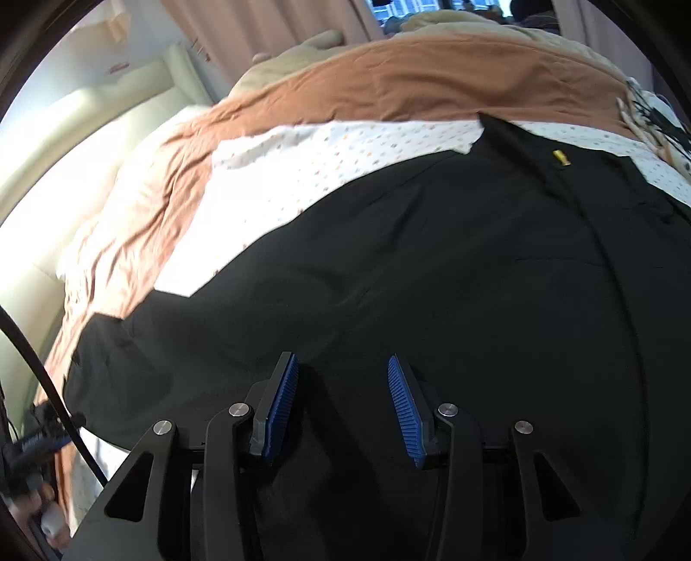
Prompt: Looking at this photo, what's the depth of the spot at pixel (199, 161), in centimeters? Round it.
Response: Roughly 49cm.

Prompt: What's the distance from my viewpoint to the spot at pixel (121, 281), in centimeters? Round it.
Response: Its depth is about 43cm.

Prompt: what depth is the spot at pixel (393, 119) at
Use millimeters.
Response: About 407mm from the camera.

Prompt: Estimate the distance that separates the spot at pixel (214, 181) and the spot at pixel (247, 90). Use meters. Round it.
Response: Roughly 0.40m.

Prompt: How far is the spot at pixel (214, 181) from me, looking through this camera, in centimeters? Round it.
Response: About 47cm.

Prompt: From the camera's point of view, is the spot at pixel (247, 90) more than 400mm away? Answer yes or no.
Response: Yes.

